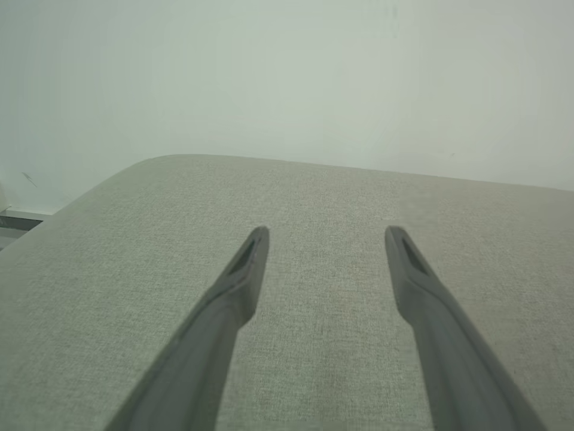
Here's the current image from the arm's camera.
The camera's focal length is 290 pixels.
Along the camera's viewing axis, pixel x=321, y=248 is 278 mm out.
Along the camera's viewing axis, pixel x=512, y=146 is 580 mm out.
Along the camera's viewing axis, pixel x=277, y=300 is 231 mm out.
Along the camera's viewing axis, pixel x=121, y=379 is 189 mm out.
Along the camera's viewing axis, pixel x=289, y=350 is 197 mm out.
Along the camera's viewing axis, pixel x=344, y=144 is 649 mm out.
